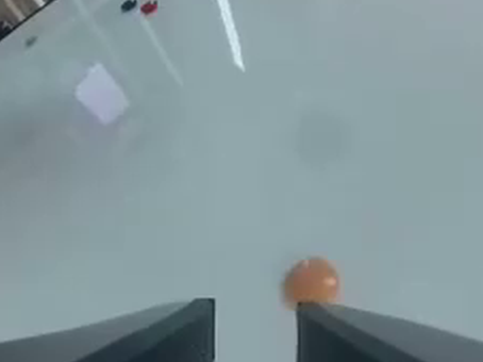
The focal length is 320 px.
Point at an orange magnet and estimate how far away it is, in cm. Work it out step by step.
Location: (313, 282)
Opposite edges: (284, 282), (339, 282)
Apparent size = 339 - 284 = 55 px
Actual size ≈ 3.4 cm
Distance = focal length · actual size / apparent size = 320 · 3.4 / 55 = 19.8 cm
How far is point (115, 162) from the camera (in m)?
0.29
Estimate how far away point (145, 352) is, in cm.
6.6
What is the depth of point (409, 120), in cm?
24.0
